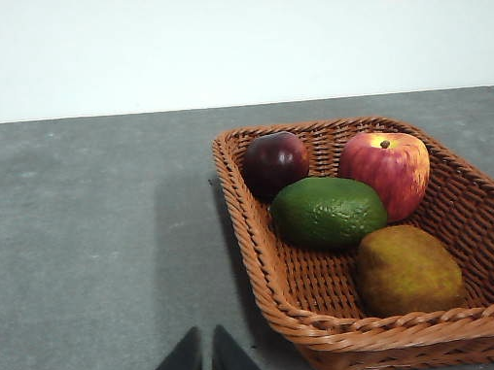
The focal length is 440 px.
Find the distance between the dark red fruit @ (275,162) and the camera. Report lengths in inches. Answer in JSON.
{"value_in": 15.2}
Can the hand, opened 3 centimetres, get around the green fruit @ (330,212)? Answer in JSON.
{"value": false}
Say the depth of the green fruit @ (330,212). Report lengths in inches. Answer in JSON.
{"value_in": 12.4}
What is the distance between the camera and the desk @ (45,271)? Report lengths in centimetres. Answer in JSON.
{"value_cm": 35.5}
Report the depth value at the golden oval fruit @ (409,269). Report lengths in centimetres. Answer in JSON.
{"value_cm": 25.5}
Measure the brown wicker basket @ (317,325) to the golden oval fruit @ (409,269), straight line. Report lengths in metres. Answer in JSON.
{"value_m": 0.083}
